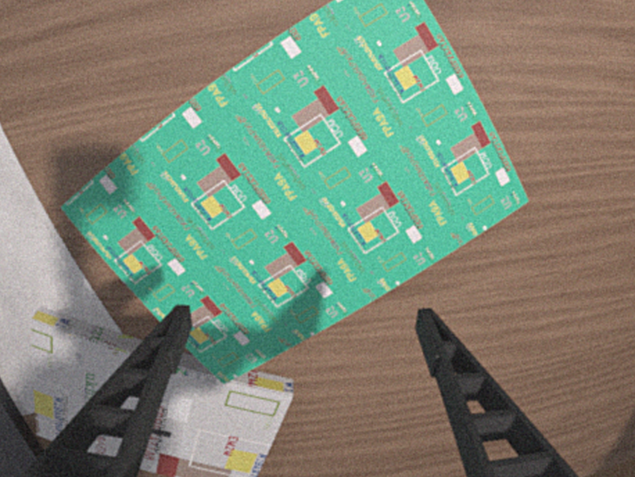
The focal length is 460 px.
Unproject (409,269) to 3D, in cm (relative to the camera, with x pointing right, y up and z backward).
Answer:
(5.6, -1.9, -27.7)

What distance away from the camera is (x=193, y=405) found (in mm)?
325

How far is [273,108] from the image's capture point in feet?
0.761

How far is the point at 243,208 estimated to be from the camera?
254mm

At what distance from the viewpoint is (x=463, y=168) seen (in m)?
0.252

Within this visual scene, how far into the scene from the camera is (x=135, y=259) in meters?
0.262

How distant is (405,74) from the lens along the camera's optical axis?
22.8cm

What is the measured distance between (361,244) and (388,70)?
0.329 feet

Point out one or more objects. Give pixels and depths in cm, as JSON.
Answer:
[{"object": "book", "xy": [304, 179], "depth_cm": 24.9}]

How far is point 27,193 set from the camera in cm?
26.7

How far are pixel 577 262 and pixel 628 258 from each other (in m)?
0.056

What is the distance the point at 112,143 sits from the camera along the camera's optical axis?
26.0cm

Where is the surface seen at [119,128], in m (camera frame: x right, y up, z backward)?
(-0.120, 0.066, -0.256)
